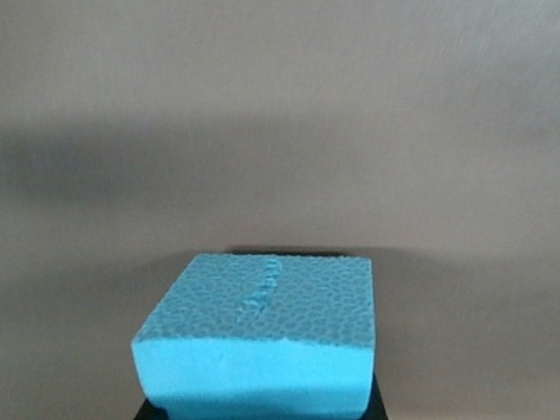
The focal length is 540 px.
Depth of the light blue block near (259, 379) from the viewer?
Its depth is about 12.4cm.

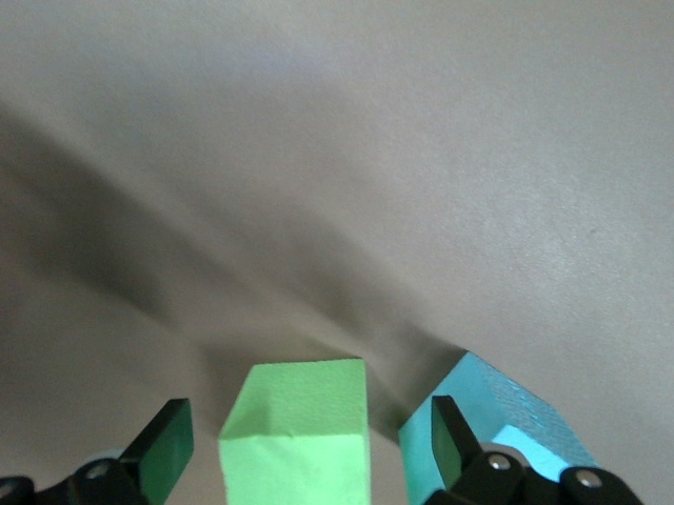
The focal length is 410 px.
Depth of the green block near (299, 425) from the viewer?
Its depth is about 16.8cm.

